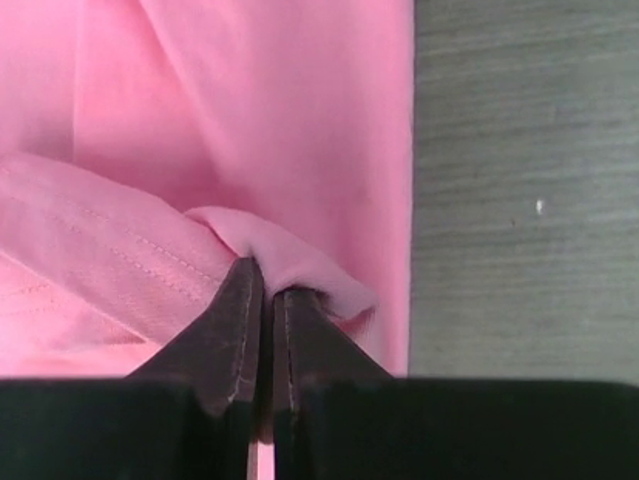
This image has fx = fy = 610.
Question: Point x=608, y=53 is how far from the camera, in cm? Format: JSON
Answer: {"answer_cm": 16.4}

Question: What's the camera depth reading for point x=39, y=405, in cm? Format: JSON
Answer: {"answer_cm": 3.3}

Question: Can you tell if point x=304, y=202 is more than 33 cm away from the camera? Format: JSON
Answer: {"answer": false}

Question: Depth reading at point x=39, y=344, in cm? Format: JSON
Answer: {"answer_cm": 17.0}

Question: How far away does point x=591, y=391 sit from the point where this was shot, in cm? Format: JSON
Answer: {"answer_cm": 3.6}

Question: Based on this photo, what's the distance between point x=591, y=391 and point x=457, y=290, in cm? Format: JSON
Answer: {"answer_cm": 15.7}

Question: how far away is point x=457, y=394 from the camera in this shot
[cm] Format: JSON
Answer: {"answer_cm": 3.5}

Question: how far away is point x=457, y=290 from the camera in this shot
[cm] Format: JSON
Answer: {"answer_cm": 19.1}

